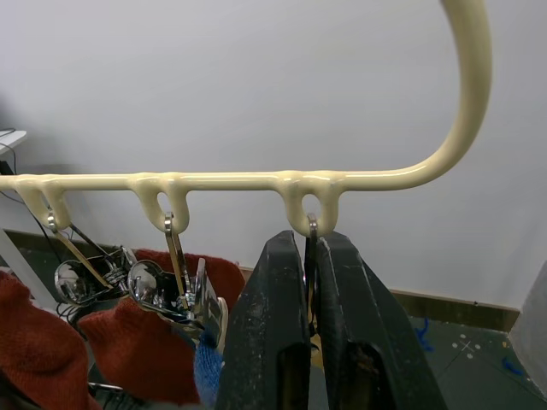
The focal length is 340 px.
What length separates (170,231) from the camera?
115mm

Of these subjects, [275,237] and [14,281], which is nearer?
[275,237]

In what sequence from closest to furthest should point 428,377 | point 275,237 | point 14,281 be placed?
1. point 428,377
2. point 275,237
3. point 14,281

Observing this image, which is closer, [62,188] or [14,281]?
[62,188]

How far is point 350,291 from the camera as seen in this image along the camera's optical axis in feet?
0.225

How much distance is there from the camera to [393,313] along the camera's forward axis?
0.065m

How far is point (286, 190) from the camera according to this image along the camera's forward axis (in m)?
0.096

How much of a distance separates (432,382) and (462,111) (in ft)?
0.187

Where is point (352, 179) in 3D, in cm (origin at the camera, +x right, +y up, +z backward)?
(2.1, 0.7, -9.2)

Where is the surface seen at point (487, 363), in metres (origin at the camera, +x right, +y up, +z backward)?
(0.551, -0.416, -0.860)

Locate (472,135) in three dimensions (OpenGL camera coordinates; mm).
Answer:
(45, 16, -76)

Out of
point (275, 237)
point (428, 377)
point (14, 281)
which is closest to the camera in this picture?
point (428, 377)

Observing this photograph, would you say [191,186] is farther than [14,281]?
No

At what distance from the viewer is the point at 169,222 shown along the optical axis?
0.369 ft

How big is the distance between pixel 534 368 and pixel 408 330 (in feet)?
3.409

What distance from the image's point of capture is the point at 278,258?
7.9 cm

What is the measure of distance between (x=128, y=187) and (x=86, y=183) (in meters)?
0.018

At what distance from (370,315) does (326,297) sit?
11 mm

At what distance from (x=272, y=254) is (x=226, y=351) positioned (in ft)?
0.084

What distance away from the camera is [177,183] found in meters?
0.104

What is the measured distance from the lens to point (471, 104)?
73mm

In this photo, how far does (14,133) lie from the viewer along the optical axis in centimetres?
87.2
